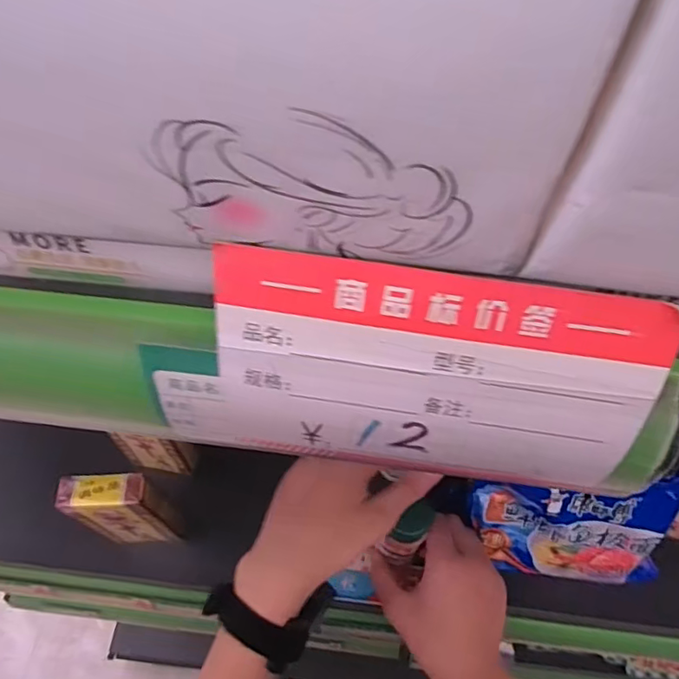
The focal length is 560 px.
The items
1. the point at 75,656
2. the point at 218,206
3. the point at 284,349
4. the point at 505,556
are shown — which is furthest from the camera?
the point at 75,656

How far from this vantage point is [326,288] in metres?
0.110

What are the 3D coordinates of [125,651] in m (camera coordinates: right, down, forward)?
(-0.449, 0.656, 1.124)

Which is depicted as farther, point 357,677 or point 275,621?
point 357,677

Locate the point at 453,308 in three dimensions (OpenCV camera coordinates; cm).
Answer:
(2.2, -0.6, 10.8)

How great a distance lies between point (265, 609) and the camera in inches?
13.30

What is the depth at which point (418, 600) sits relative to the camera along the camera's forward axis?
15.99 inches

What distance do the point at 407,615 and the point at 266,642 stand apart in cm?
12.1

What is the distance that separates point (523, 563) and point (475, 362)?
40.3 cm

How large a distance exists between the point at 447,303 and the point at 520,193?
27 millimetres

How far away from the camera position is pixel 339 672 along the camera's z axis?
3.660 ft

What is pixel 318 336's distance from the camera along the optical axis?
0.379 ft

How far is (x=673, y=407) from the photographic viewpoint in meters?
0.120

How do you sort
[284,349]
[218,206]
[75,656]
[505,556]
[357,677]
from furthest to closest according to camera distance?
1. [75,656]
2. [357,677]
3. [505,556]
4. [284,349]
5. [218,206]

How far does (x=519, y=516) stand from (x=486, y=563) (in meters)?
0.049

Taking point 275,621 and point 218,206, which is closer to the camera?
point 218,206

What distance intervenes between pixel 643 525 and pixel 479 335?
0.381 metres

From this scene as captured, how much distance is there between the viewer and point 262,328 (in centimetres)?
11.6

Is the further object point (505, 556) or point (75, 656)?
point (75, 656)

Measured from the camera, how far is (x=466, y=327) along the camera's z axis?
10.9cm

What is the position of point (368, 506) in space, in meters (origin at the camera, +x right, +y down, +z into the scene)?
(0.020, 0.113, 0.367)

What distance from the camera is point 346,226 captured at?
0.098m

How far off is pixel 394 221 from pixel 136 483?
0.357 meters
